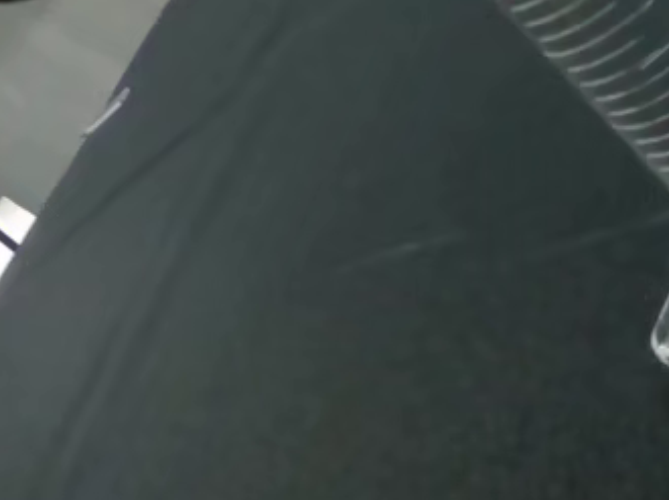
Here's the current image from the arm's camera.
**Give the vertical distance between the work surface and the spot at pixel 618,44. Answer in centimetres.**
5.4

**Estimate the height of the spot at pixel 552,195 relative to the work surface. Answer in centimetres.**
0.0

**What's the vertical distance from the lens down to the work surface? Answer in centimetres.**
11.7

